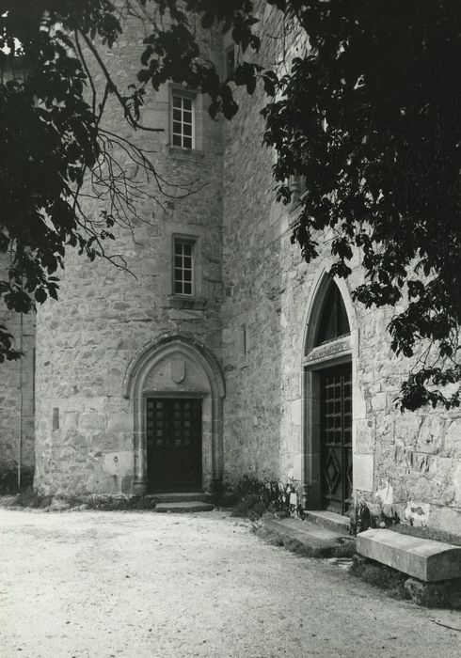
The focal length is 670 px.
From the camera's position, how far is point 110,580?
218 inches

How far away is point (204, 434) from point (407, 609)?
6929 millimetres

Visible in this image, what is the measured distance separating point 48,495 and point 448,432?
7508 mm

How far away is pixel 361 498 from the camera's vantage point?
268 inches

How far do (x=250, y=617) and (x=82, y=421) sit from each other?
6859mm

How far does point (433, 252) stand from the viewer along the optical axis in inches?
139

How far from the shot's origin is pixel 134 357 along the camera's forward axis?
1094 cm

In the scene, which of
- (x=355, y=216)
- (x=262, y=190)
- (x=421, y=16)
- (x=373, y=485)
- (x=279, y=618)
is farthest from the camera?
(x=262, y=190)

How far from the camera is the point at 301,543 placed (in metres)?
6.82

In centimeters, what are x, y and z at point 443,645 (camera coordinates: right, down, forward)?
(122, 182, 387)

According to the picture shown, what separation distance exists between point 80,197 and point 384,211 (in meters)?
8.58

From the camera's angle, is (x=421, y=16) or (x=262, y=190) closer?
(x=421, y=16)

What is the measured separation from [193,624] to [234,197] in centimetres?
826

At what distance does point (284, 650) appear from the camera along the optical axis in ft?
12.4

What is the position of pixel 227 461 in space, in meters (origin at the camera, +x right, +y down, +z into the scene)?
(-0.05, 2.20, 11.18)

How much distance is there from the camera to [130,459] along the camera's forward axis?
10.7 m

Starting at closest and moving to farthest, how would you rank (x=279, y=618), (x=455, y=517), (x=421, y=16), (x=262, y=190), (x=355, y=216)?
(x=421, y=16) < (x=355, y=216) < (x=279, y=618) < (x=455, y=517) < (x=262, y=190)

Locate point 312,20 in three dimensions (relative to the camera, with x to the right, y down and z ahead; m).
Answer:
(0.34, -1.27, 2.76)

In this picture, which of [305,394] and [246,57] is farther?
[246,57]

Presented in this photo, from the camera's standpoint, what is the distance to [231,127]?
38.7 feet

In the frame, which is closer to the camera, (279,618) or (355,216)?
(355,216)

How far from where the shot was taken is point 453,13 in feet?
8.79

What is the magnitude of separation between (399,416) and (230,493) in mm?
5170
